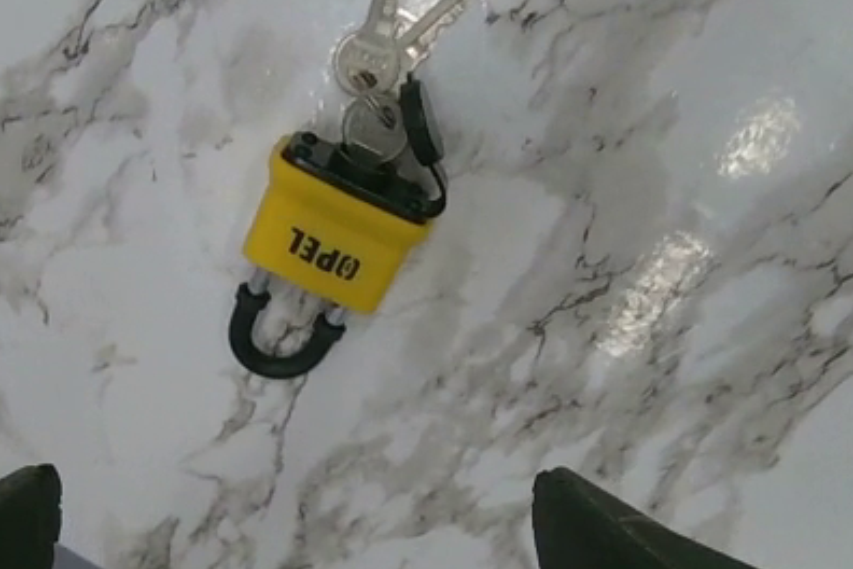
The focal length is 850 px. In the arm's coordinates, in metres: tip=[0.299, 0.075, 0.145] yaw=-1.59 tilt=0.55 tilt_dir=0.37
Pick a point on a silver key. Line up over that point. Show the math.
Silver key: at (365, 57)
Spot straight below the gripper: (407, 297)
Gap right in the picture ≈ -0.013 m
Gap up in the picture ≈ 0.072 m
Picture right, in the arm's axes = (cos(yaw), sin(yaw)) = (cos(-1.59), sin(-1.59)) = (-0.019, -1.000)
Picture up, in the arm's axes = (-sin(yaw), cos(yaw)) = (1.000, -0.019)
Move = gap right * picture right + gap up * picture up = -0.013 * (-0.019, -1.000) + 0.072 * (1.000, -0.019) = (0.072, 0.012) m
New position = tip + move = (0.299, 0.075) + (0.072, 0.012) = (0.371, 0.087) m
Distance to move = sqrt(0.072^2 + 0.012^2) = 0.073 m
Lined up before the move (within 0.02 m)? 0.073 >= 0.02, so no
